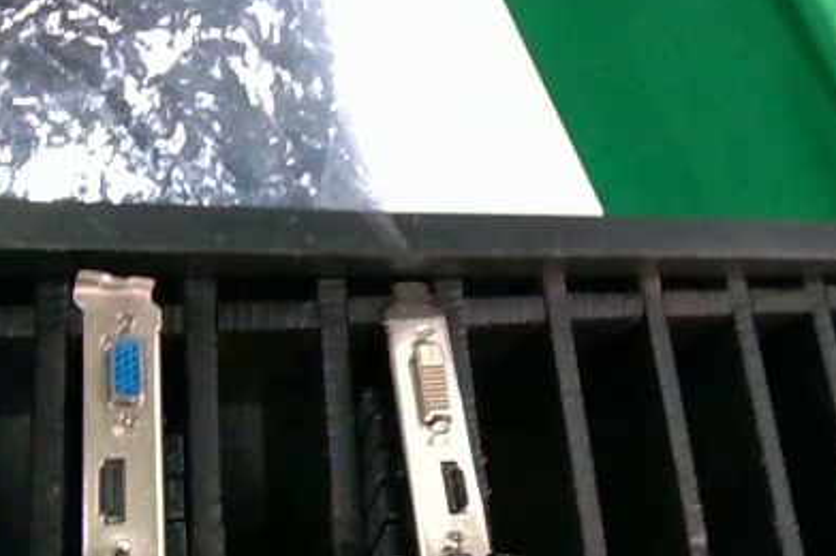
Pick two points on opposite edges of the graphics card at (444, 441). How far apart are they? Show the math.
Physical size ~ 1.9 cm
Edge pixels: (404, 447), (469, 438)
Size in the image = sqrt((469 - 404)**2 + (447 - 438)**2) = 66 px
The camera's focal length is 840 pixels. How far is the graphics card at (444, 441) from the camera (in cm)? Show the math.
Depth = focal length * physical size / size in the image = 840 * 1.9 / 66 = 24.2 cm
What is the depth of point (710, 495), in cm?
29.1
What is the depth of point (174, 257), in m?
0.220
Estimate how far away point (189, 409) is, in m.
0.217
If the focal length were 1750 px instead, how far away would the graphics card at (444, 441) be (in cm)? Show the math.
Depth = focal length * physical size / size in the image = 1750 * 1.9 / 66 = 50.4 cm
